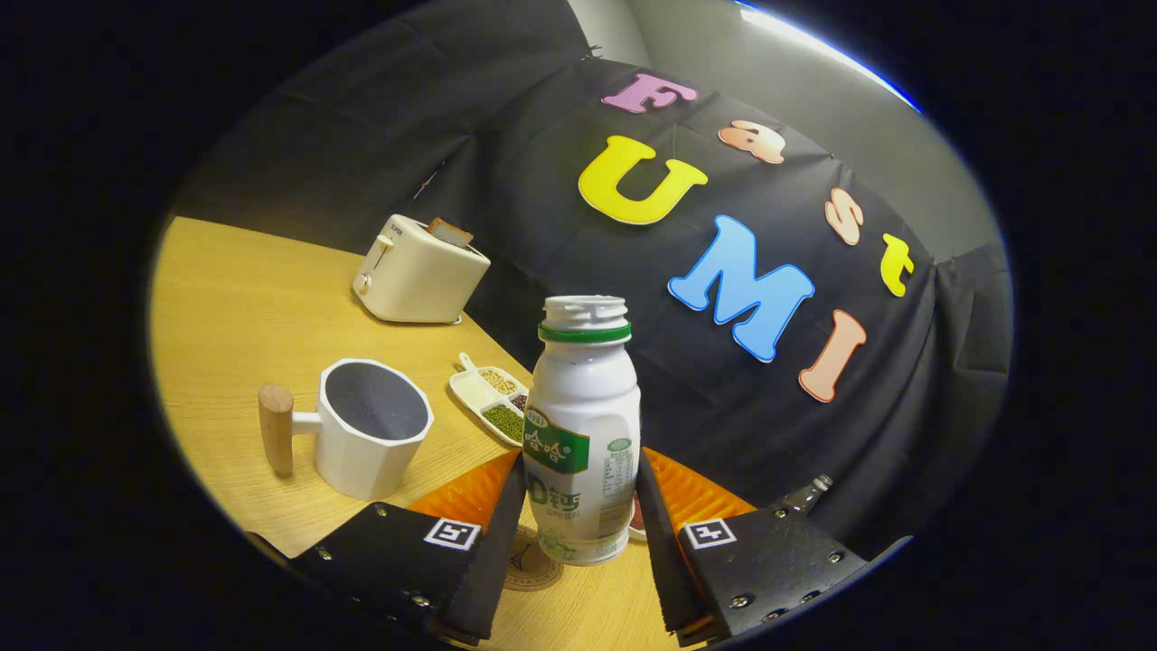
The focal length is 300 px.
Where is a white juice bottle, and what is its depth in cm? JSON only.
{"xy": [582, 426], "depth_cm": 10.2}
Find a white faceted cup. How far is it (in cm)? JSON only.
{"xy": [376, 426], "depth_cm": 17.6}
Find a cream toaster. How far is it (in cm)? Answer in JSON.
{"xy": [421, 271], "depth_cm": 45.2}
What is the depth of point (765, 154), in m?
0.639
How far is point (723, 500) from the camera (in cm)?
8.6
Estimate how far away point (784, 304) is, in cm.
64.2
